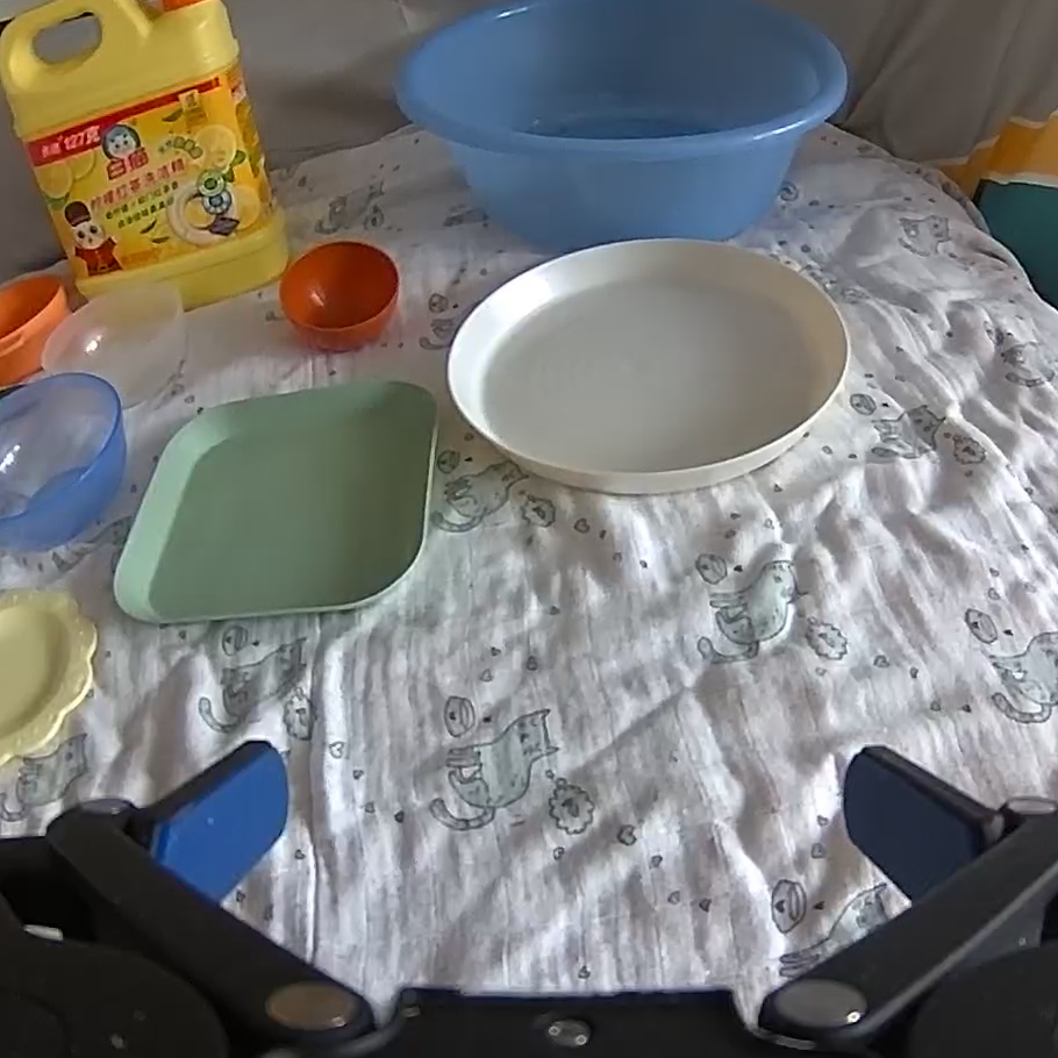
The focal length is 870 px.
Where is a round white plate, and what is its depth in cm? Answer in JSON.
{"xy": [662, 365], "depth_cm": 41.0}
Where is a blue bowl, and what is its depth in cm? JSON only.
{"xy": [598, 114], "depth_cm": 59.4}
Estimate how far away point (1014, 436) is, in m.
0.350
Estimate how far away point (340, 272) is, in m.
0.454
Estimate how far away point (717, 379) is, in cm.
39.7
